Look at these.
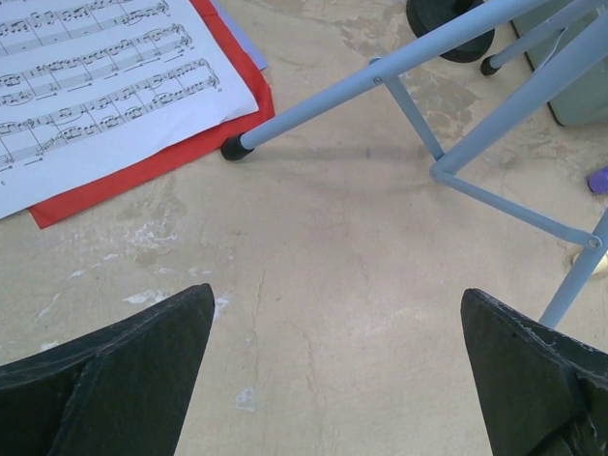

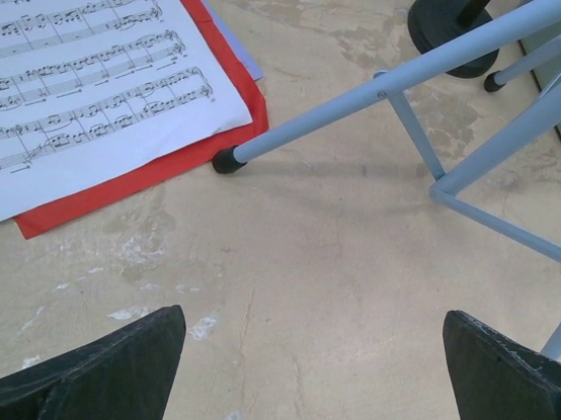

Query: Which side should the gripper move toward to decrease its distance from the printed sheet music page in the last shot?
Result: Left.
